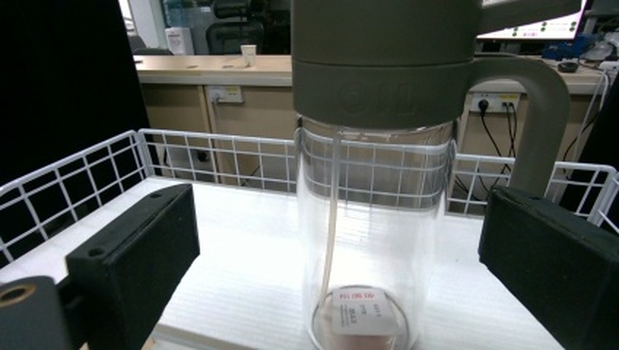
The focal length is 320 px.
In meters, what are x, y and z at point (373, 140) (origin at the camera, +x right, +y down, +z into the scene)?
(0.020, -0.010, 0.098)

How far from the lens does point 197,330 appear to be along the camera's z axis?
0.165 meters

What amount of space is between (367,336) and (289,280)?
0.232 ft

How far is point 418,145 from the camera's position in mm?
99

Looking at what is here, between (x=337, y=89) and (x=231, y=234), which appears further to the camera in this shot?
(x=231, y=234)

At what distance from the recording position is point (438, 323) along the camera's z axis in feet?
0.546

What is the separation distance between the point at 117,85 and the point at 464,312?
1286 millimetres

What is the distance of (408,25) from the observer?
82 mm

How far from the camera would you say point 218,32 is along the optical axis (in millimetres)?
2817

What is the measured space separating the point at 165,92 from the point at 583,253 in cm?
174.0

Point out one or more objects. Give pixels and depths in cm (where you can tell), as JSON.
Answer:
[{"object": "label", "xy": [358, 309], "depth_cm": 12.9}, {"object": "thin straw", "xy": [332, 220], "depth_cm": 11.5}, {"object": "loop handle", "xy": [537, 121], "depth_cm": 10.9}, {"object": "clear bottle", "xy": [373, 234]}]

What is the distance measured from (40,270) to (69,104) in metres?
1.282

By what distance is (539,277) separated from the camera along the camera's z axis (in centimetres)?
7.6

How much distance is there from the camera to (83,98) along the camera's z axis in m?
1.180

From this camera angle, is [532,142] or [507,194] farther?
[532,142]

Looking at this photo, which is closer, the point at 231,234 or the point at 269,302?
the point at 269,302

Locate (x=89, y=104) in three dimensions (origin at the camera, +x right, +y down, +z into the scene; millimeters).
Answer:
(-825, -266, 1186)

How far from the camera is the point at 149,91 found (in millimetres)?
1588
